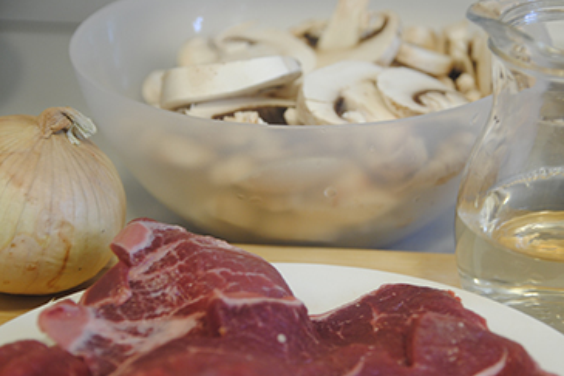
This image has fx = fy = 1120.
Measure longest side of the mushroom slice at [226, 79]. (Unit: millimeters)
Best guess, 57 millimeters.
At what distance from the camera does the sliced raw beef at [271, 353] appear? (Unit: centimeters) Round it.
Roughly 34 centimeters.
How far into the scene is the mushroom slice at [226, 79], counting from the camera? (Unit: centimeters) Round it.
Depth: 45 centimeters.
